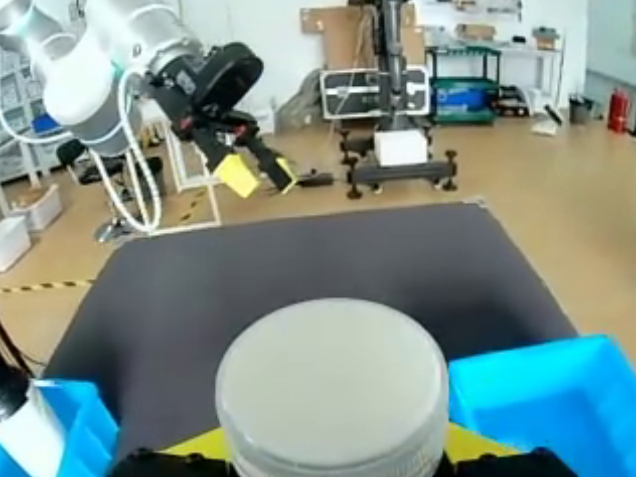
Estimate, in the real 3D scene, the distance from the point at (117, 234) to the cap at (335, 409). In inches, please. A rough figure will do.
around 110 in
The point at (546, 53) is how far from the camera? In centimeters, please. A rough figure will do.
around 410 cm
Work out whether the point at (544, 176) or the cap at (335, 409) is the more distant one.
the point at (544, 176)
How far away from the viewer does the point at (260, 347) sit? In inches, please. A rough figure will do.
around 3 in
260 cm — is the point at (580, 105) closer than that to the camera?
no
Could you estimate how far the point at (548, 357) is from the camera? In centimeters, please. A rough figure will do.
around 33 cm
